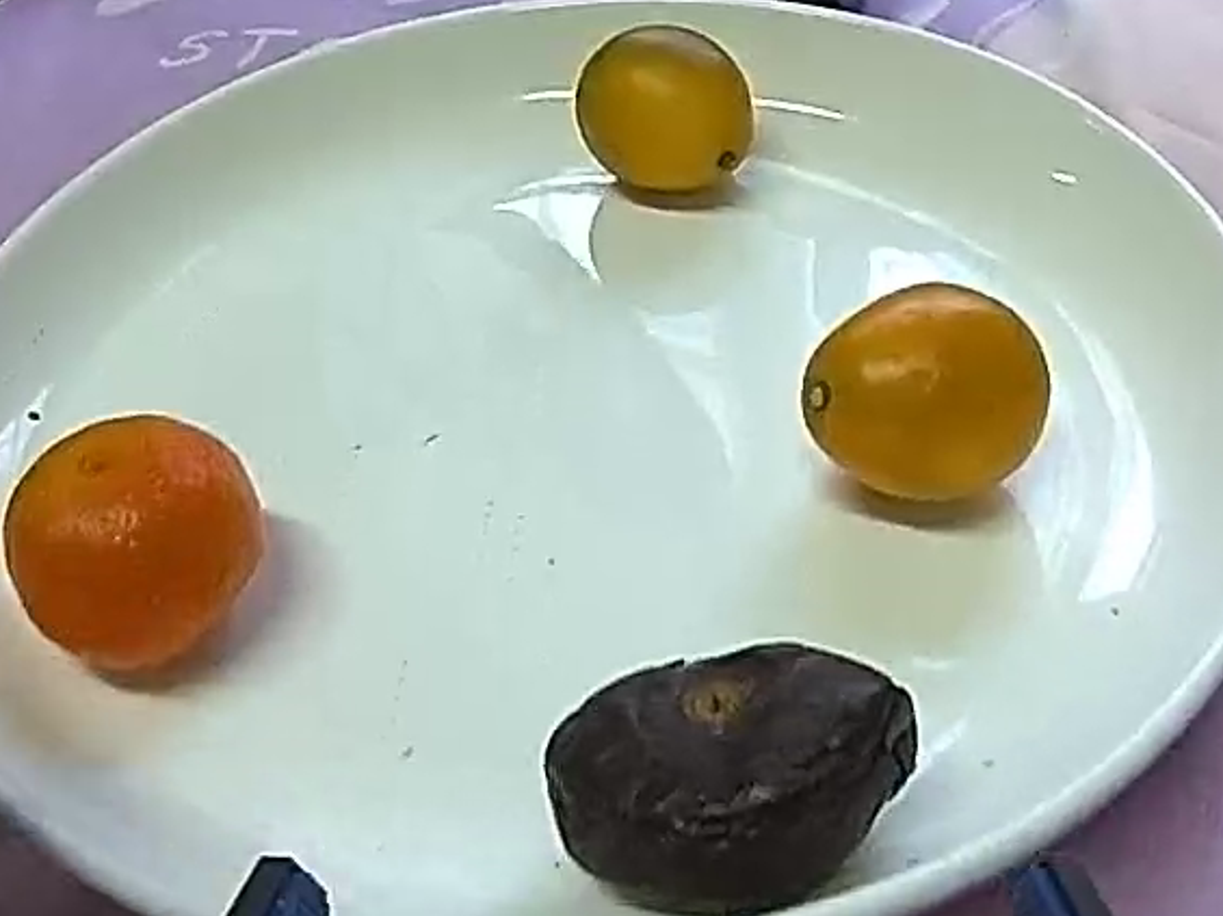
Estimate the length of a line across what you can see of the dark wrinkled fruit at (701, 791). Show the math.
True size ~ 4.8 cm
Edge pixels: (555, 823), (917, 745)
Size in the image = sqrt((917 - 555)**2 + (823 - 745)**2) = 370 px
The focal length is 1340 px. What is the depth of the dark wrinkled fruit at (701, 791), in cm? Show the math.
Depth = focal length * true size / size in the image = 1340 * 4.8 / 370 = 17.4 cm
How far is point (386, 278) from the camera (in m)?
0.28
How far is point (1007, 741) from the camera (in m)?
0.19
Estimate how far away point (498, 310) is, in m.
0.28
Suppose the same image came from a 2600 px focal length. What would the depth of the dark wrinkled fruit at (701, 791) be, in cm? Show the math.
Depth = focal length * true size / size in the image = 2600 * 4.8 / 370 = 33.7 cm
